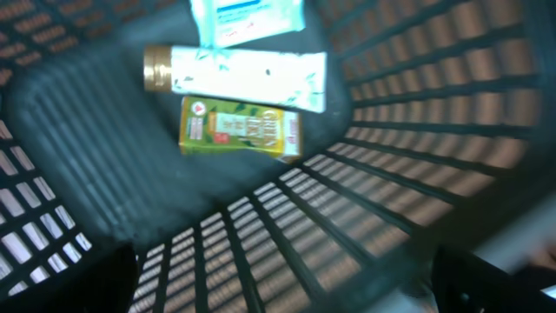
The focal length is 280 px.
between the wipes pack and the box near column 239, row 129, the one closer to the fingertips is the box.
the on-screen vertical direction for getting the box near column 239, row 129 to the tube is up
Keeping the gripper fixed, to line up with it the tube would have to be pushed in this view to the right.
